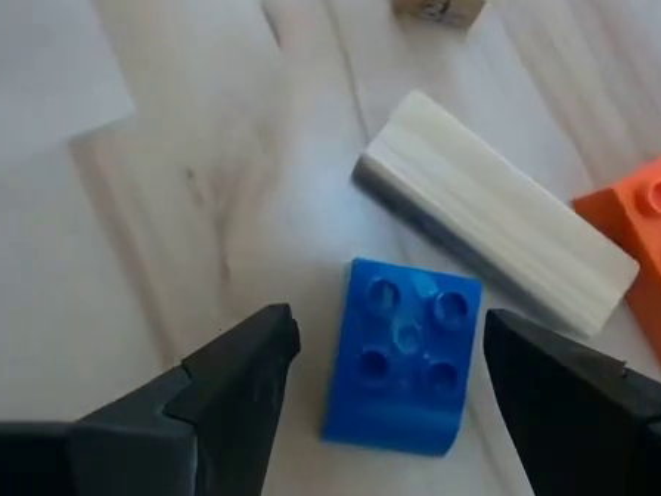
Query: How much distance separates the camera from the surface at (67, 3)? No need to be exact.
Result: Depth: 0.13 m.
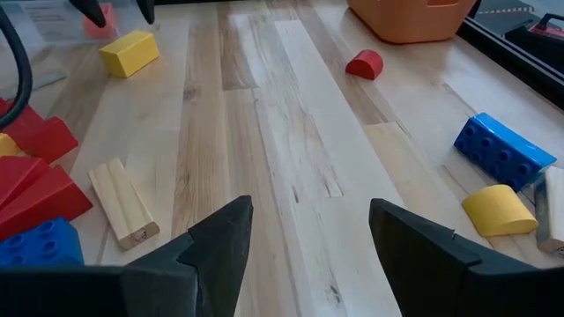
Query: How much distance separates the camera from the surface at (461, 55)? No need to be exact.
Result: Depth: 0.39 m.
